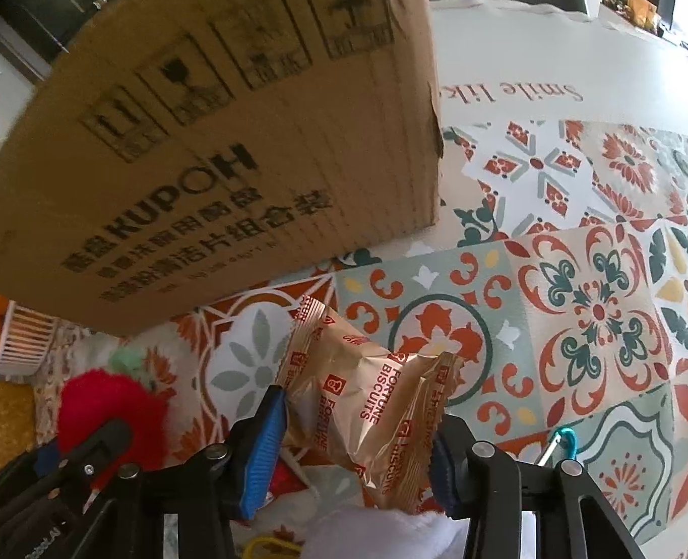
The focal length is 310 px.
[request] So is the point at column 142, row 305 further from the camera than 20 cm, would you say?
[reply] no
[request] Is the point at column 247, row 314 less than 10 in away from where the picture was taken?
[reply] yes
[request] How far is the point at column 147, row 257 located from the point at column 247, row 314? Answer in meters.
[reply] 0.070 m
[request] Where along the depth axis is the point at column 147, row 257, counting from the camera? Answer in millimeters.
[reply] 118 mm
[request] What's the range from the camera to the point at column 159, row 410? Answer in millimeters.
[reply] 158 mm
